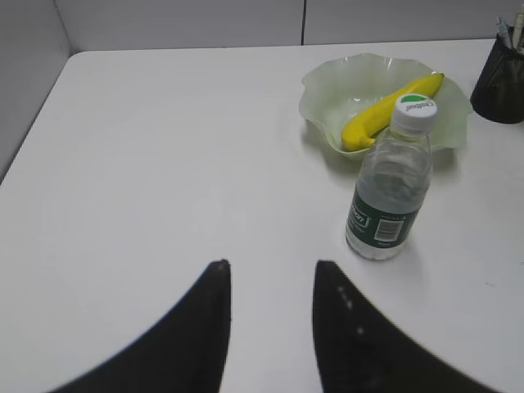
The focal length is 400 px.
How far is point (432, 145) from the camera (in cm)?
47.3
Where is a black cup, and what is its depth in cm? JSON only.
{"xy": [497, 97], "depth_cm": 53.0}
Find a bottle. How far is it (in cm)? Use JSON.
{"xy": [395, 171], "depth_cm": 32.5}
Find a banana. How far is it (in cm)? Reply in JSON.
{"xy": [359, 130], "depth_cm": 47.1}
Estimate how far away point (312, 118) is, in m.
0.501
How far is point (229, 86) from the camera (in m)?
0.610
